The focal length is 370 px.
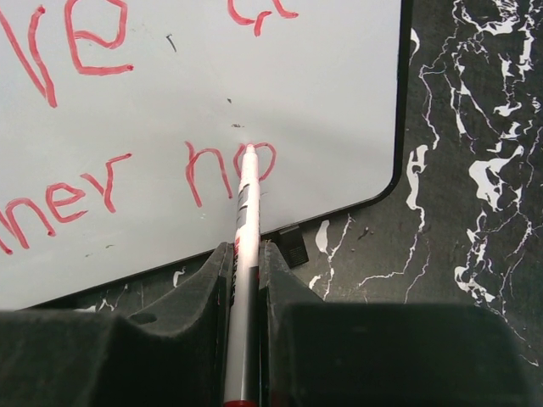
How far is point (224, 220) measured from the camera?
0.656ft

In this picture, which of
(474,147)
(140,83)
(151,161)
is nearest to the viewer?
(140,83)

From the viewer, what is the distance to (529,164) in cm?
27.4

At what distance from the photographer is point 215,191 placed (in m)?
0.185

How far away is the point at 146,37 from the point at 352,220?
178 millimetres

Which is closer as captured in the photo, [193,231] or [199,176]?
[199,176]

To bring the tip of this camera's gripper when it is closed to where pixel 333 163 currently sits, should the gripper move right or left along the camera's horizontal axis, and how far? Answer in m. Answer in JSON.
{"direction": "right", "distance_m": 0.040}

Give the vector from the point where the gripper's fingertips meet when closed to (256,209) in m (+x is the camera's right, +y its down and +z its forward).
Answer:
(0.003, -0.016, 0.007)

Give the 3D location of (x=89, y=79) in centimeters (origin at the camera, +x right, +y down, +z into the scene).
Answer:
(-7.0, -4.8, 14.1)

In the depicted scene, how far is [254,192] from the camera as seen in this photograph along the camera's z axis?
0.162m

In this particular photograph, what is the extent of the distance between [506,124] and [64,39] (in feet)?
0.976

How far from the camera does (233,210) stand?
19.6 centimetres

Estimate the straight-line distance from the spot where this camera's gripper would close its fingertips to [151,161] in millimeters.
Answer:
62

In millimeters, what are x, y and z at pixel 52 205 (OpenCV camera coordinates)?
(-105, 1, 174)

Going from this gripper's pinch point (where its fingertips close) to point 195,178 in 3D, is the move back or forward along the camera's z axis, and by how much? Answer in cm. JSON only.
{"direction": "forward", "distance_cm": 2.9}

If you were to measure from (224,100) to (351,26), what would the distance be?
5.8 cm

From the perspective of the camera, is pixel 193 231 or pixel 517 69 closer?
pixel 193 231

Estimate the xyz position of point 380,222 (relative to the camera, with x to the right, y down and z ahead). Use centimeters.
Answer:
(7.7, 1.4, 26.1)

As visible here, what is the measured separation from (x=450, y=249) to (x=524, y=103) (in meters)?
0.138

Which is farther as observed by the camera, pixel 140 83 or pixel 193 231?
pixel 193 231

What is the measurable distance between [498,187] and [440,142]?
0.173 ft

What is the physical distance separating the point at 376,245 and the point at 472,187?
0.085m

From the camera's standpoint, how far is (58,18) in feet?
0.416

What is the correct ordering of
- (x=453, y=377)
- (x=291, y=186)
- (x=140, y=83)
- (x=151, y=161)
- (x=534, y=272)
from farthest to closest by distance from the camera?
(x=534, y=272) > (x=291, y=186) > (x=151, y=161) > (x=140, y=83) > (x=453, y=377)

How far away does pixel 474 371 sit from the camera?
30mm

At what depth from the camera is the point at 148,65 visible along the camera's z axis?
0.141m

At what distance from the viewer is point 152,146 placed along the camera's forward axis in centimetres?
16.2
